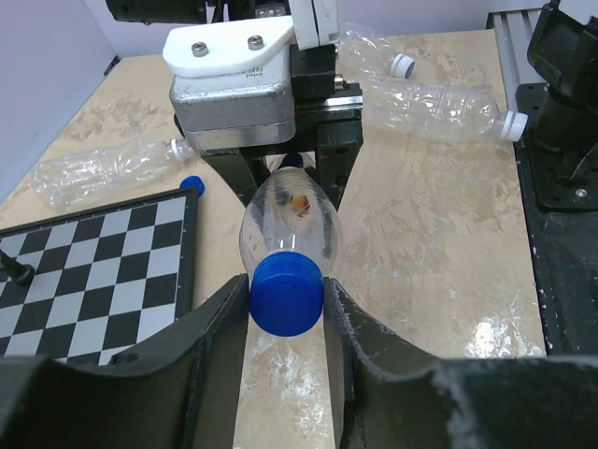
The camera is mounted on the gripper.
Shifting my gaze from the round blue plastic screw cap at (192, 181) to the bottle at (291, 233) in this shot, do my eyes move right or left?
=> Right
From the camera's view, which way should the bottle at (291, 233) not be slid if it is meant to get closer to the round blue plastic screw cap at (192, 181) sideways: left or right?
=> Right
